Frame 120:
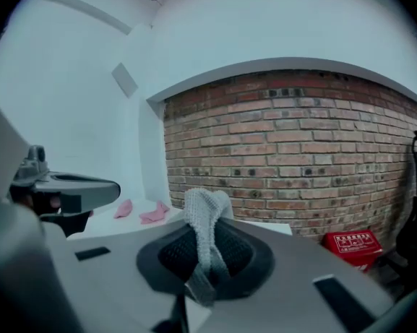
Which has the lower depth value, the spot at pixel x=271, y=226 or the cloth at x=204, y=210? the cloth at x=204, y=210
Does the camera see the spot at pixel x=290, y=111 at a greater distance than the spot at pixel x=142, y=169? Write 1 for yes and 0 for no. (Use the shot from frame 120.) 0
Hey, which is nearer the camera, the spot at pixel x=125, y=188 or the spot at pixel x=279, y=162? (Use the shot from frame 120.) the spot at pixel x=279, y=162
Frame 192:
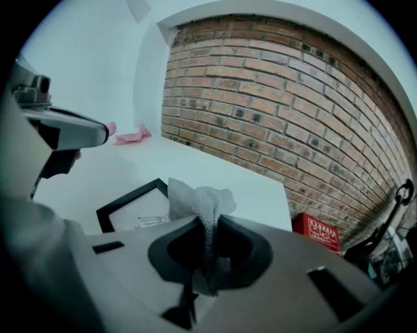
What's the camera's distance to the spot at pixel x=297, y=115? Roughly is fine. roughly 308 mm
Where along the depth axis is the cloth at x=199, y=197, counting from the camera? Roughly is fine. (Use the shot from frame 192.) roughly 92 mm
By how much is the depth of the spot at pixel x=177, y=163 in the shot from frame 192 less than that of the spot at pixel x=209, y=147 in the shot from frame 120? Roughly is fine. 400 mm
